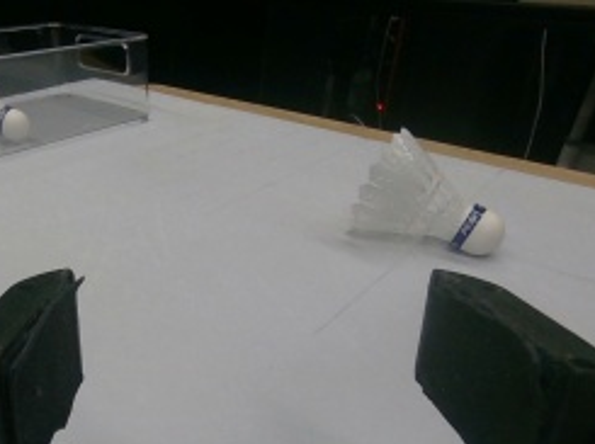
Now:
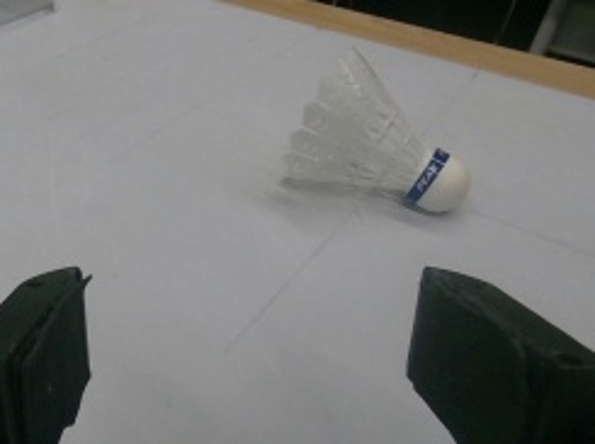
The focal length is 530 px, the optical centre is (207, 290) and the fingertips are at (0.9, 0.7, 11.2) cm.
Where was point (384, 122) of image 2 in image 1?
[433, 182]
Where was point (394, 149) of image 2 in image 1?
[441, 203]
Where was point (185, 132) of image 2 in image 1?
[264, 198]
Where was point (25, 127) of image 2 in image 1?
[133, 191]
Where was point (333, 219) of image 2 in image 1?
[393, 257]
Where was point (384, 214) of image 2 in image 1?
[434, 255]
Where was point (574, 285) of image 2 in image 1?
out of view
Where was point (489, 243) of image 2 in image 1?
[523, 278]
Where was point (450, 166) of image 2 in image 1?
[487, 217]
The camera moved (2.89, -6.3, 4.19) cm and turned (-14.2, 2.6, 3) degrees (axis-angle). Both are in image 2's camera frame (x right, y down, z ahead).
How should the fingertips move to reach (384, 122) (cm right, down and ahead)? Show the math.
Same point in image 1: (433, 182)
Lens distortion: small
Without the rotation = (433, 182) rotated by (14.2, -2.6, -3) degrees = (414, 26)
Disparity in y = 26 − 122 = -96 px
Pixels from centre = 26 − 290 = -264 px
Depth = (focal length × move down − pixels from centre × move ahead) ÷ disparity = (530 × (-6.3) − (-264) × 4.19) ÷ (-96) = (-3339 − (-1106.16)) ÷ (-96) = -2232.84 ÷ (-96) = 23.3 cm
Right of the camera = (x − centre x) × depth ÷ focal length = (384 − 207) × 23.3 ÷ 530 = 7.8 cm
Down from the camera = (y − centre y) × depth ÷ focal length = (122 − 290) × 23.3 ÷ 530 = -7.4 cm
From the fingertips = (right, down, depth) − fingertips = (7.8, -7.4, 23.3) − (0.9, 0.7, 11.2) = (6.9, -8.1, 12.1) cm
Between the fingers? no
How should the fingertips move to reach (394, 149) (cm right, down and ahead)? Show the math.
Same point in image 1: (441, 203)
Lens distortion: small
Without the rotation = (441, 203) rotated by (14.2, -2.6, -3) degrees = (421, 50)
Disparity in y = 50 − 149 = -99 px
Pixels from centre = 50 − 290 = -240 px
Depth = (focal length × move down − pixels from centre × move ahead) ÷ disparity = (530 × (-6.3) − (-240) × 4.19) ÷ (-99) = (-3339 − (-1005.6)) ÷ (-99) = -2333.4 ÷ (-99) = 23.6 cm
Right of the camera = (x − centre x) × depth ÷ focal length = (394 − 207) × 23.6 ÷ 530 = 8.3 cm
Down from the camera = (y − centre y) × depth ÷ focal length = (149 − 290) × 23.6 ÷ 530 = -6.3 cm
From the fingertips = (right, down, depth) − fingertips = (8.3, -6.3, 23.6) − (0.9, 0.7, 11.2) = (7.4, -7.0, 12.4) cm
Between the fingers? no
